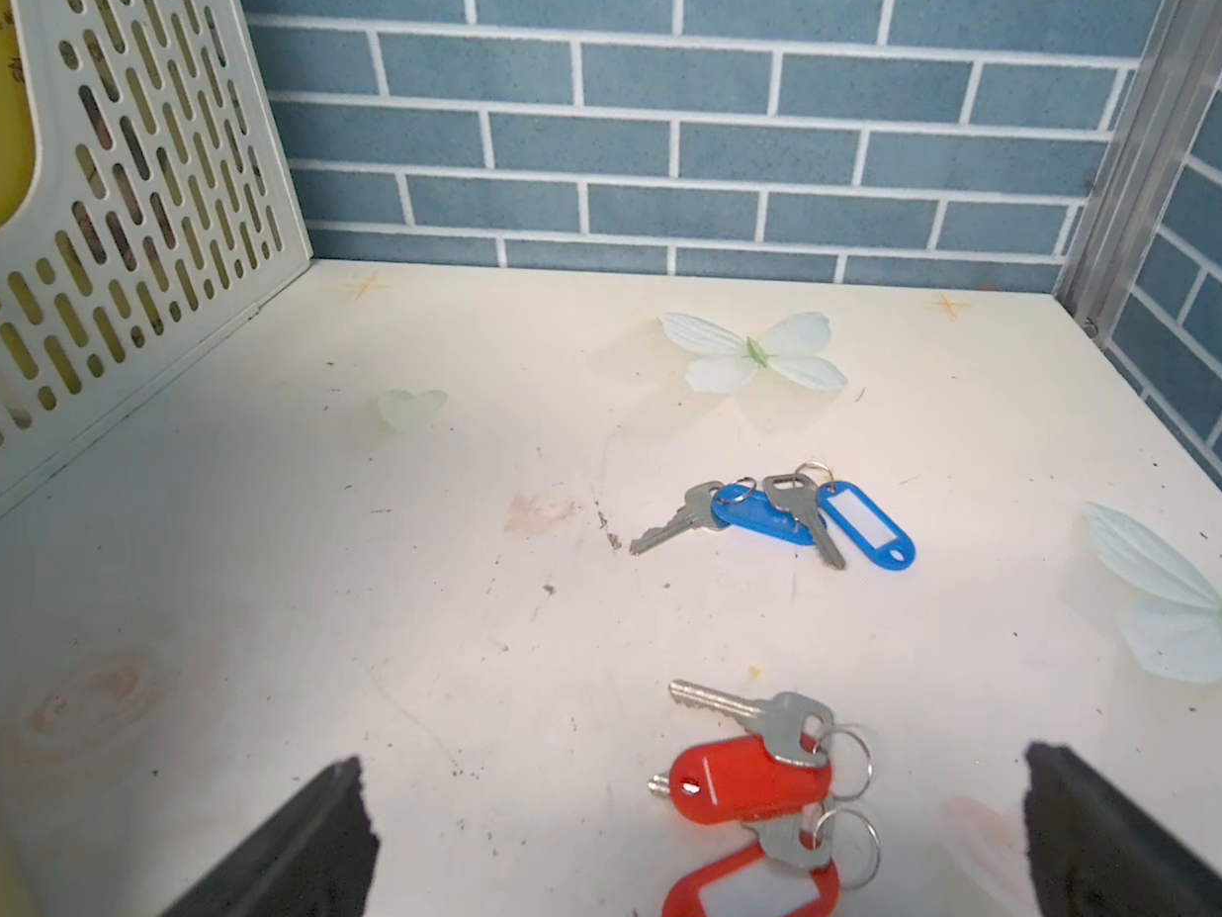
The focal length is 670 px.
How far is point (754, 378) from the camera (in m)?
0.373
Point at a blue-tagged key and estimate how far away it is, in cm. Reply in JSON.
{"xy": [844, 504], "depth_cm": 29.6}
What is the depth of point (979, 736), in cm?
21.6
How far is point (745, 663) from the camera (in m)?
0.234
